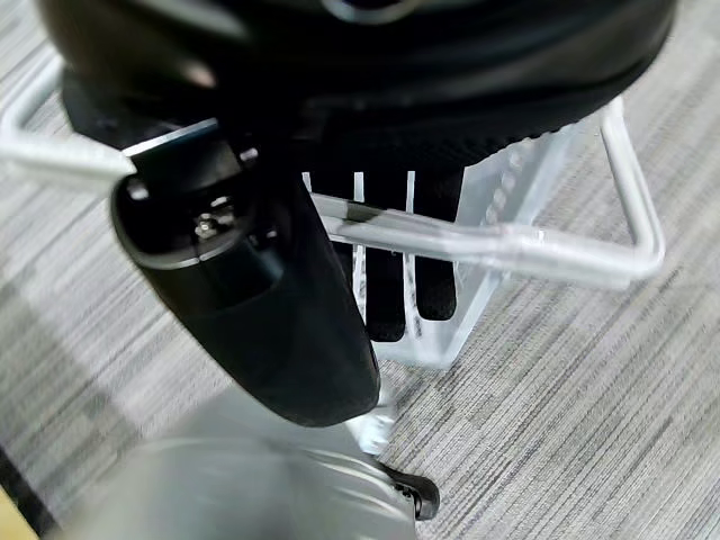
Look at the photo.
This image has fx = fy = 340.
Question: What's the range from the camera to the spot at 460,158?
Answer: 7cm

Question: How far from the camera would you say the spot at 225,339 is?
Answer: 6cm

Question: Would you say the spot at 18,473 sits under 160cm away from the camera? True or false?
Answer: True

